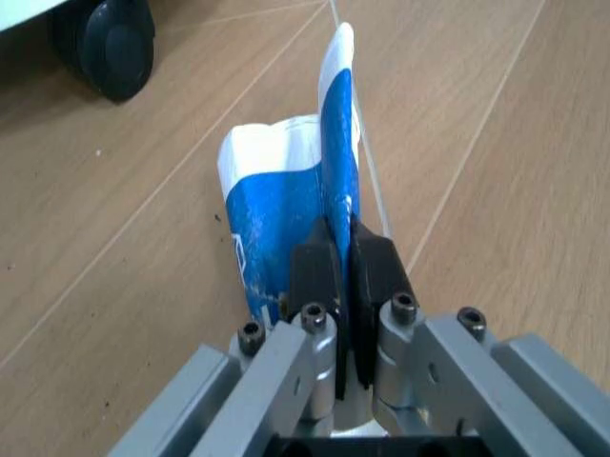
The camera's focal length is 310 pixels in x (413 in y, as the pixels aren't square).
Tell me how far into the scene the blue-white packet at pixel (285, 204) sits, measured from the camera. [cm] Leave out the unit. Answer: 15.4
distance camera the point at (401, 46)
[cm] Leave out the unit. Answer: 22.5
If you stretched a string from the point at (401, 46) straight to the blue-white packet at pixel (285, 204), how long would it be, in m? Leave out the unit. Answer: 0.141
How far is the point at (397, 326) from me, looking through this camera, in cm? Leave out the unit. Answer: 8.6
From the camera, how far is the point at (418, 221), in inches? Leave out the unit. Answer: 6.6
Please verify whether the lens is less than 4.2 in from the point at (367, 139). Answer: no
